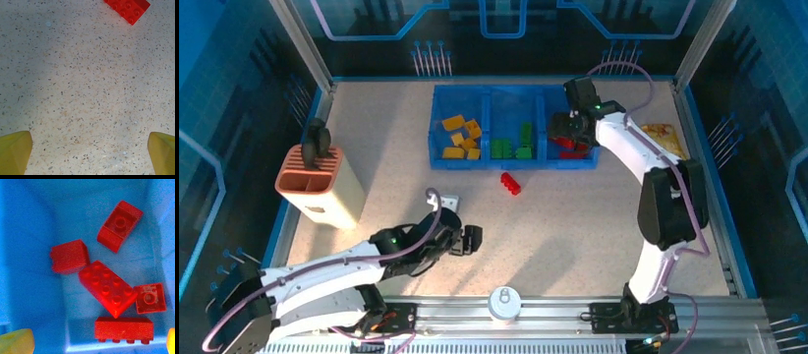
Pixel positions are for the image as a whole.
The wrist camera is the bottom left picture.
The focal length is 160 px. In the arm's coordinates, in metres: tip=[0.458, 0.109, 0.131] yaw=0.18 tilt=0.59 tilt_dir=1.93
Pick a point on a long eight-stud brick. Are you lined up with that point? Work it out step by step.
Long eight-stud brick: pixel (107, 287)
Where the gripper would land: (109, 317)
Error right in the image ≈ 0.000 m
Error up in the image ≈ 0.034 m
Image right, in the arm's axes = (cos(yaw), sin(yaw)) = (cos(0.18), sin(0.18)) = (0.984, 0.179)
Image up, in the arm's axes = (-sin(yaw), cos(yaw)) = (-0.179, 0.984)
Move = error right × image right + error up × image up = 0.000 × (0.984, 0.179) + 0.034 × (-0.179, 0.984) = (-0.006, 0.033) m
Goal = tip + move = (0.458, 0.109) + (-0.006, 0.033) = (0.452, 0.142) m
Distance to move = √((-0.006)² + 0.033²) = 0.034 m
Lined up (within 0.02 m)? 0.034 ≥ 0.02, so no
